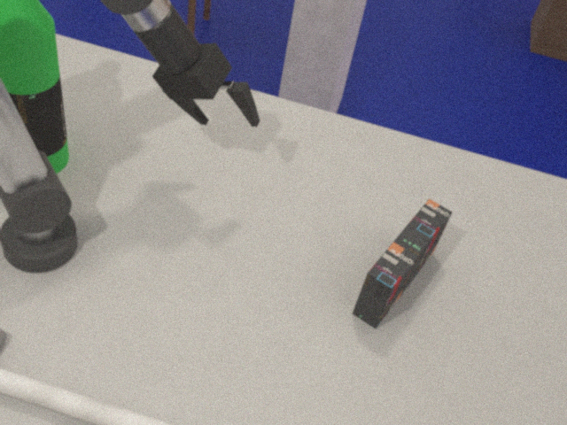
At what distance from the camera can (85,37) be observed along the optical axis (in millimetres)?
2714

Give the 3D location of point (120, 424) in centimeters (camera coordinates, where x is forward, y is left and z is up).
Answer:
(76.9, 17.9, -23.3)

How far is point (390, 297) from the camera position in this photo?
2.885 ft

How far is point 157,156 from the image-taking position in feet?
3.581

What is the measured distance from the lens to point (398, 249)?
2.978ft

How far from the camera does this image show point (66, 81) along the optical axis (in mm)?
1181

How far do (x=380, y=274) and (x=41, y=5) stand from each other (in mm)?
540

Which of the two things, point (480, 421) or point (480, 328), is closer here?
point (480, 421)

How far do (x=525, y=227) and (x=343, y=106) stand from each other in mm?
1615

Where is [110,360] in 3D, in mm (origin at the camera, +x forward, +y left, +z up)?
(844, 209, -179)

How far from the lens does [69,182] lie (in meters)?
1.028

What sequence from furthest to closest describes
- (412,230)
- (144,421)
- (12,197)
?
(412,230), (12,197), (144,421)

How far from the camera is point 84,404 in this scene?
2.544ft

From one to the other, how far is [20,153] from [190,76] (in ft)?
0.728

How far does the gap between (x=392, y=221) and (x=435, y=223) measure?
0.126 meters

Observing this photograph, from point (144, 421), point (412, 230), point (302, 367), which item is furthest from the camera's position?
point (412, 230)

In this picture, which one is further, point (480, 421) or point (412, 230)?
point (412, 230)

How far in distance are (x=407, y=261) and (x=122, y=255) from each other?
0.382 m

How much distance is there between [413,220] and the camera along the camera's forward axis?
0.946m

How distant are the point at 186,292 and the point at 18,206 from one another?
0.240m

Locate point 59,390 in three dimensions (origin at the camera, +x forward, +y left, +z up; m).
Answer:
(0.783, 0.250, -0.200)

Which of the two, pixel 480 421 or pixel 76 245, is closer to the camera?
pixel 480 421

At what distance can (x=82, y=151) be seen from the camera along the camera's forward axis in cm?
107.5
